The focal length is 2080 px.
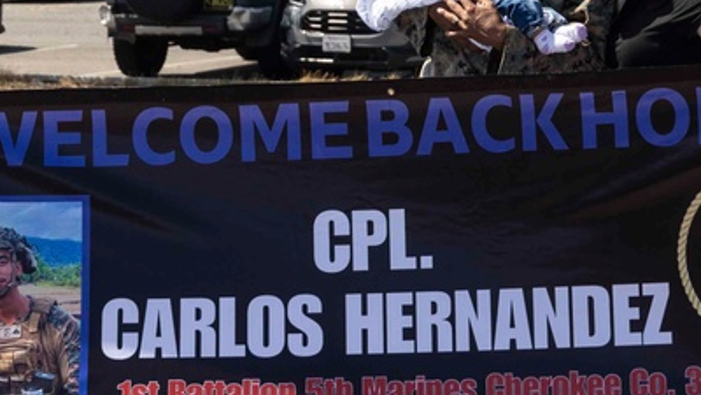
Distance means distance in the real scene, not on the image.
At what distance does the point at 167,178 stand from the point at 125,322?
16.5 inches

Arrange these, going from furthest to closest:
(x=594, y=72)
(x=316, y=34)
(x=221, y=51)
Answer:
(x=221, y=51) → (x=316, y=34) → (x=594, y=72)

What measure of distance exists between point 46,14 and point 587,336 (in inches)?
997

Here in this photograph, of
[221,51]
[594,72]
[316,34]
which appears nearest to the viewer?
[594,72]

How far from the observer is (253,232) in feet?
19.3

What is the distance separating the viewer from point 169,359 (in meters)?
5.86

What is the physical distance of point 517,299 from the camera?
5805 mm

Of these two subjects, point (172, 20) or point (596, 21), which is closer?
point (596, 21)

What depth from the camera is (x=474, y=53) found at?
6.14m

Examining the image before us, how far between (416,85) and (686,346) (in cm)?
104

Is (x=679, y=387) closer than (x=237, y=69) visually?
Yes

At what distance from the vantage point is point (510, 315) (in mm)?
5804

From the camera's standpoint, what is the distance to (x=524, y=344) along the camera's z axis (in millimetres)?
5795

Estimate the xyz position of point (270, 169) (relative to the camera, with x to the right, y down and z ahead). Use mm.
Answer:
(-224, -79, 5874)

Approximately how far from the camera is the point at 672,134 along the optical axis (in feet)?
18.8

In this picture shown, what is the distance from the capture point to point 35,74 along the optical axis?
2208cm

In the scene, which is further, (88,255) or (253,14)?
(253,14)

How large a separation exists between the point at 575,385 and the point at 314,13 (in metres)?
14.9

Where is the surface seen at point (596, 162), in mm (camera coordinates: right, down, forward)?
(685, -97, 5778)

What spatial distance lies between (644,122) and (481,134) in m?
0.46

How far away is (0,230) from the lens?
19.3ft

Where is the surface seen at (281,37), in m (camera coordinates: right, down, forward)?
(-0.70, -1.62, 21.05)

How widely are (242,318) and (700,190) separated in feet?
4.34
